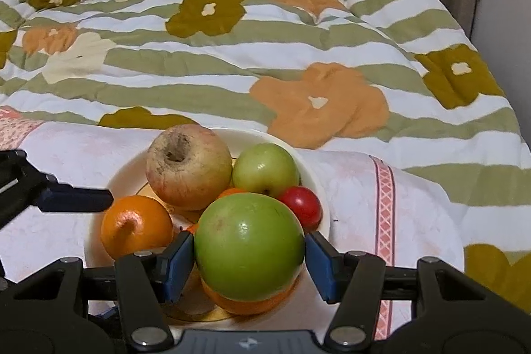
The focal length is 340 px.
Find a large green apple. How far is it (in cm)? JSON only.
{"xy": [248, 238], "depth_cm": 12.6}
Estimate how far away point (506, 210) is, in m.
0.418
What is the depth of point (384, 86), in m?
0.646
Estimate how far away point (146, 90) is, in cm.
75.3
